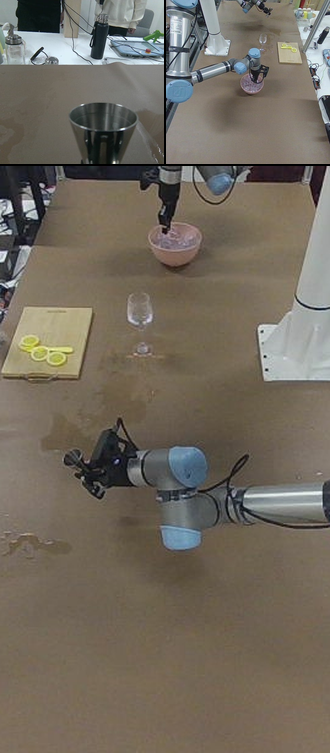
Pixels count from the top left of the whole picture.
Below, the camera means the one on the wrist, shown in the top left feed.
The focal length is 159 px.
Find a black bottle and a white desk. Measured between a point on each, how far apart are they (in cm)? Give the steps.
Black bottle: at (99, 38), depth ≈ 80.4 cm
White desk: at (77, 56), depth ≈ 86.2 cm
Difference across the image ≈ 14.4 cm
Depth difference = 86.2 − 80.4 = 5.8 cm
Distance = √(difference across the image² + depth difference²) = √(14.4² + 5.8²) = 15.5 cm
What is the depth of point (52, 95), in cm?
40.1
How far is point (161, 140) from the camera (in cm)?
32.8
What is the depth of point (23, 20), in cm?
137.3
